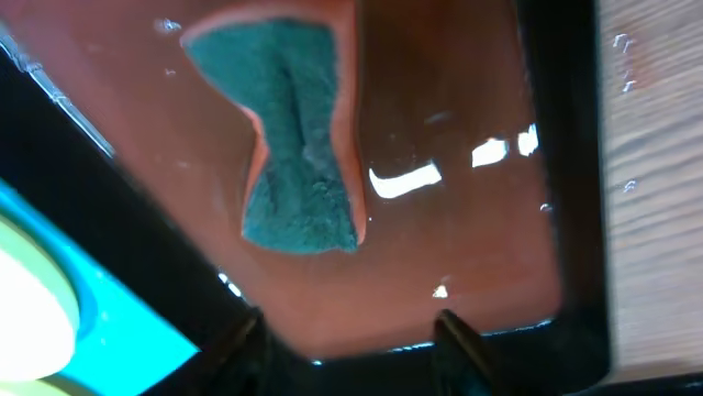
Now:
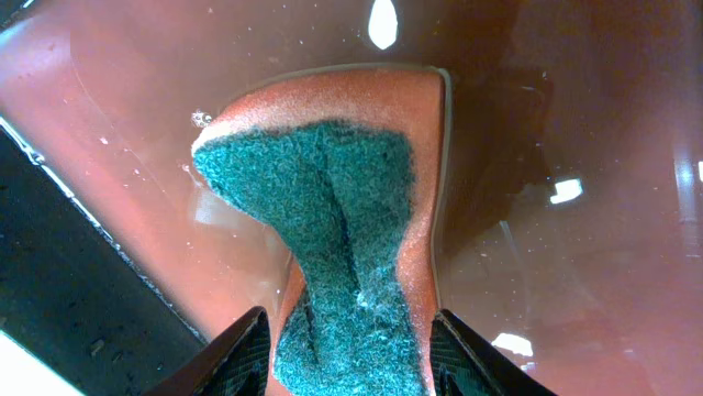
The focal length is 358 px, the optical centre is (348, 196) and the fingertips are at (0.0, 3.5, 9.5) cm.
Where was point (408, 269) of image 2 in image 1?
[339, 138]
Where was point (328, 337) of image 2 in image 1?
[286, 181]
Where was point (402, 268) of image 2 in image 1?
[334, 136]
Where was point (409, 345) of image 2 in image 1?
[342, 195]
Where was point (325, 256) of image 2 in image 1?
[281, 113]
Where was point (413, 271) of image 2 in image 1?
[342, 140]
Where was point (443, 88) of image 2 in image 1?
[355, 1]
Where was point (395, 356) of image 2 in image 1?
[332, 204]
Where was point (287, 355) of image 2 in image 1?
[254, 214]
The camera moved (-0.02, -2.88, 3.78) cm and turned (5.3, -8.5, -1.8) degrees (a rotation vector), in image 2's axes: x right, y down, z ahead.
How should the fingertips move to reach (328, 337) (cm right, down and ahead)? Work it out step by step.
In image 1: (286, 181)
Lens distortion: small
Without the rotation = (286, 181) rotated by (-5.3, 8.5, 1.8) degrees = (340, 213)
Parallax in y = 213 - 337 = -124 px
Pixels from centre = 213 - 196 = 17 px
Depth = (focal length · move down - pixels from centre · move ahead) / parallax = (358 · (-2.88) - 17 · 3.78) / (-124) = (-1031.04 - 64.26) / (-124) = -1095.3 / (-124) = 8.8 cm
Right of the camera = (x - centre x) · depth / focal length = (328 - 348) · 8.8 / 358 = -0.5 cm
Down from the camera = (y - centre y) · depth / focal length = (337 - 196) · 8.8 / 358 = 3.5 cm
Offset = (right, down, depth) - fingertips = (-0.5, 3.5, 8.8) - (0.0, 3.5, 9.5) = (-0.5, 0.0, -0.7) cm
Between the fingers? yes
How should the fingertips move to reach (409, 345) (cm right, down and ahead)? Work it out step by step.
In image 1: (342, 195)
Lens distortion: small
Without the rotation = (342, 195) rotated by (-5.3, 8.5, 1.8) degrees = (395, 229)
Parallax in y = 229 - 345 = -116 px
Pixels from centre = 229 - 196 = 33 px
Depth = (focal length · move down - pixels from centre · move ahead) / parallax = (358 · (-2.88) - 33 · 3.78) / (-116) = (-1031.04 - 124.74) / (-116) = -1155.78 / (-116) = 10.0 cm
Right of the camera = (x - centre x) · depth / focal length = (409 - 348) · 10.0 / 358 = 1.7 cm
Down from the camera = (y - centre y) · depth / focal length = (345 - 196) · 10.0 / 358 = 4.2 cm
Offset = (right, down, depth) - fingertips = (1.7, 4.2, 10.0) - (0.0, 3.5, 9.5) = (1.7, 0.7, 0.5) cm
Between the fingers? yes
